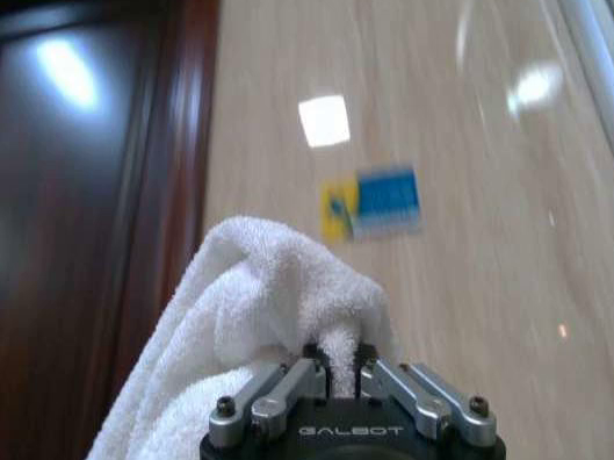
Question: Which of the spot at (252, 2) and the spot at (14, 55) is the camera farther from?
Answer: The spot at (14, 55)

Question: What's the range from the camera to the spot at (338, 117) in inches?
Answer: 19.5 in

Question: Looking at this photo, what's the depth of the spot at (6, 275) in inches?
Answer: 25.2 in

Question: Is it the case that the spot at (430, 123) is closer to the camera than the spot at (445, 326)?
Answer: No

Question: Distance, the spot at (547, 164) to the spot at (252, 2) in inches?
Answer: 18.4 in

